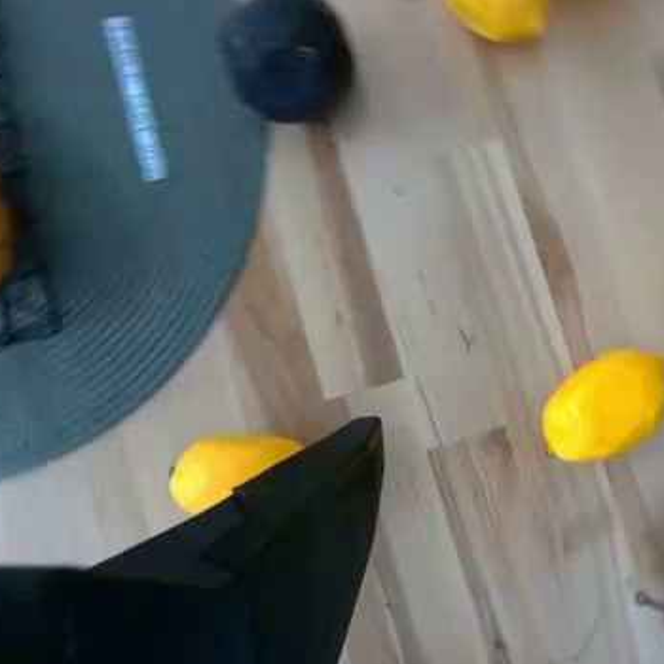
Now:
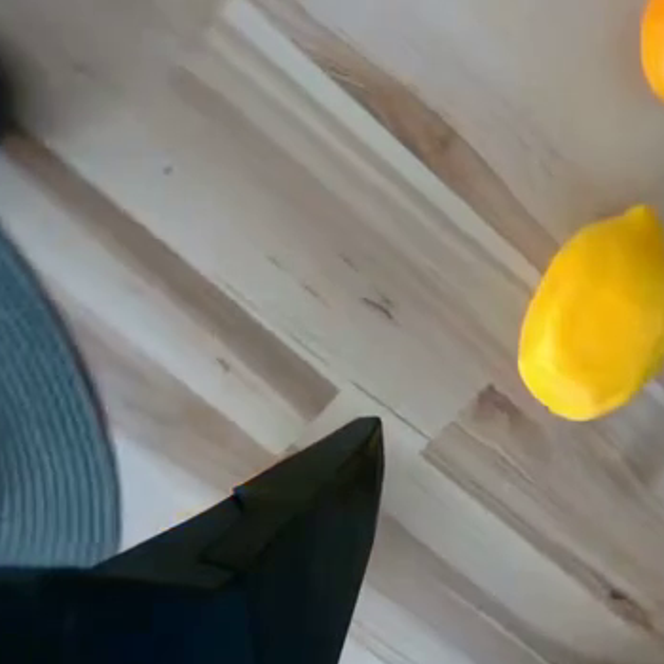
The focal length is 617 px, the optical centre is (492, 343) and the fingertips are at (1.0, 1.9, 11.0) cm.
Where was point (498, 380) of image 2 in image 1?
[510, 427]
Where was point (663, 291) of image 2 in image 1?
[660, 394]
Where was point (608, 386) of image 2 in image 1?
[604, 436]
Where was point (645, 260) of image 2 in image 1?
[657, 375]
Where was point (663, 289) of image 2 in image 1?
[660, 393]
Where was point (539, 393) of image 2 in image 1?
[557, 425]
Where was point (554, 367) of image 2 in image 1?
[579, 409]
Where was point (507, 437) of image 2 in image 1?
[494, 470]
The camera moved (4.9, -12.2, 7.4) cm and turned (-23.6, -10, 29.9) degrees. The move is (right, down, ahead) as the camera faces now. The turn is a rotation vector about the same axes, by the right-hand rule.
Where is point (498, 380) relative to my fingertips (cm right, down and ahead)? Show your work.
Same point in image 1: (510, 427)
Lens distortion: small
Without the rotation = (510, 427) rotated by (23.6, 10, -29.9) degrees = (592, 127)
Parallax in y = 127 - 380 = -253 px
Pixels from centre = 127 - 343 = -216 px
Depth = (focal length * move down - pixels from centre * move ahead) / parallax = (617 * (-12.2) - (-216) * 7.4) / (-253) = (-7527.4 - (-1598.4)) / (-253) = -5929 / (-253) = 23.4 cm
Right of the camera = (x - centre x) * depth / focal length = (498 - 492) * 23.4 / 617 = 0.2 cm
Down from the camera = (y - centre y) * depth / focal length = (380 - 343) * 23.4 / 617 = 1.4 cm
Offset = (right, down, depth) - fingertips = (0.2, 1.4, 23.4) - (1.0, 1.9, 11.0) = (-0.8, -0.5, 12.4) cm
Between the fingers? no
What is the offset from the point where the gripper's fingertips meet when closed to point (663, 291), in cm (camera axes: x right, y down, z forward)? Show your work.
Same point in image 1: (660, 394)
Lens distortion: small
Without the rotation = (660, 394) rotated by (23.6, 10, -29.9) degrees = (731, -2)
Parallax in y = -2 - 291 = -293 px
Pixels from centre = -2 - 343 = -345 px
Depth = (focal length * move down - pixels from centre * move ahead) / parallax = (617 * (-12.2) - (-345) * 7.4) / (-293) = (-7527.4 - (-2553)) / (-293) = -4974.4 / (-293) = 17.0 cm
Right of the camera = (x - centre x) * depth / focal length = (663 - 492) * 17.0 / 617 = 4.7 cm
Down from the camera = (y - centre y) * depth / focal length = (291 - 343) * 17.0 / 617 = -1.4 cm
Offset = (right, down, depth) - fingertips = (4.7, -1.4, 17.0) - (1.0, 1.9, 11.0) = (3.7, -3.3, 6.0) cm
Between the fingers? no
